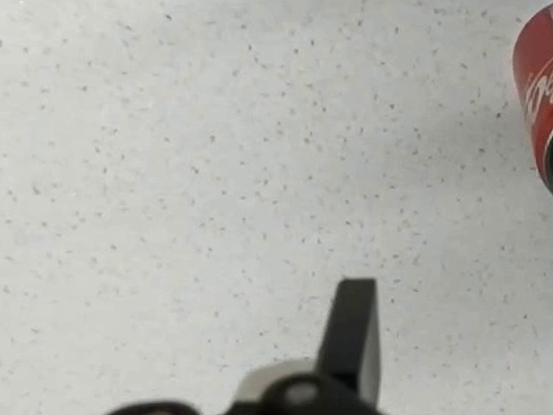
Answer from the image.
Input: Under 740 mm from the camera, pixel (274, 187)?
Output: yes
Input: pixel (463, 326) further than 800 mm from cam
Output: no
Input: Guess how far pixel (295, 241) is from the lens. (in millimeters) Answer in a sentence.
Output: Along the camera's viewing axis, pixel (295, 241) is 433 mm out.
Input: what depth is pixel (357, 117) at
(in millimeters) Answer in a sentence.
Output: From the look of it, pixel (357, 117) is 392 mm from the camera.
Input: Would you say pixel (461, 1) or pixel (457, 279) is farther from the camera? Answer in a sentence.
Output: Comparing pixel (457, 279) and pixel (461, 1), the more distant object is pixel (457, 279).
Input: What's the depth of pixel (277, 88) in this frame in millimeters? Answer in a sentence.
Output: The distance between the camera and pixel (277, 88) comes out to 391 mm.
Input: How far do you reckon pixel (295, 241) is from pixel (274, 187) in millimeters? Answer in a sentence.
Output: A straight line from pixel (295, 241) to pixel (274, 187) would be 33 mm long.
